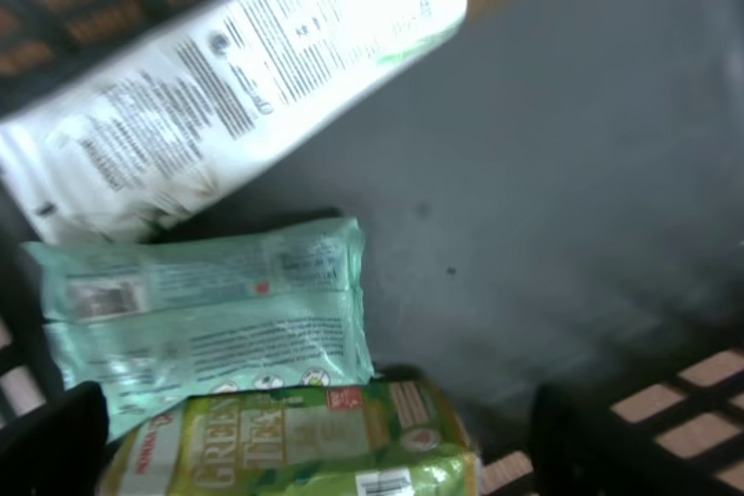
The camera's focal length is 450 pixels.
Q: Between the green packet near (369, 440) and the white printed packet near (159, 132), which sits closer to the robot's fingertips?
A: the green packet
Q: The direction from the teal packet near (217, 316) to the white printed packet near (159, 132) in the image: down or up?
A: up
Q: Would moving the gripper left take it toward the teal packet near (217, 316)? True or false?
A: true
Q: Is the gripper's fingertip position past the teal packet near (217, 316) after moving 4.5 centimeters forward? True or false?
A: false
